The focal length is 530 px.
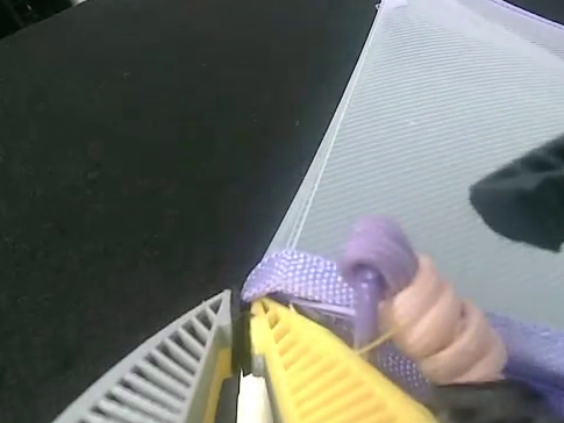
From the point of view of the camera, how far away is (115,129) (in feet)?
0.97

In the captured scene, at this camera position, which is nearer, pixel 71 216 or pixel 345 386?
pixel 345 386

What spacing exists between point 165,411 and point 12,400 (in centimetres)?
14.9

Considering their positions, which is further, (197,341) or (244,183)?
(244,183)

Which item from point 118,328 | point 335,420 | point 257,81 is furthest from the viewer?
point 257,81

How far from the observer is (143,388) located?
97mm

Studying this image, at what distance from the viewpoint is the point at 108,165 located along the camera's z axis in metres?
0.28

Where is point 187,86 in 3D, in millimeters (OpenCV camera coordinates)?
(-54, -72, 310)

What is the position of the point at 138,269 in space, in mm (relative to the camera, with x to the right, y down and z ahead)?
(-65, 26, 242)

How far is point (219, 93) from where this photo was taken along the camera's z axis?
0.30 metres

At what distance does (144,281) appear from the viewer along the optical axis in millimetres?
236

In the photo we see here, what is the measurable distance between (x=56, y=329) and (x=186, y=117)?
0.13 meters

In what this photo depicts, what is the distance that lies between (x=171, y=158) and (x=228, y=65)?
75 mm

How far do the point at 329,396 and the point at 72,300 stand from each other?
175mm

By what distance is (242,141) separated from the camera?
0.28 m

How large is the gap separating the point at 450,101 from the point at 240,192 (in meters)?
0.11

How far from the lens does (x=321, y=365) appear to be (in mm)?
102

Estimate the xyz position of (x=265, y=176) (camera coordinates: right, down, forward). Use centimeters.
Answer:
(-0.8, -1.7, 26.0)

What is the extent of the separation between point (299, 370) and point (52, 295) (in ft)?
0.57

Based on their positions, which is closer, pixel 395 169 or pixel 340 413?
pixel 340 413

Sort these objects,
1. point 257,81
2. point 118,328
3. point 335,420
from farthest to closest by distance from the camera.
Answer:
point 257,81, point 118,328, point 335,420

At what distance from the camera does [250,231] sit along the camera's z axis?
0.24m

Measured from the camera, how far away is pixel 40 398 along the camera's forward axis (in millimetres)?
208
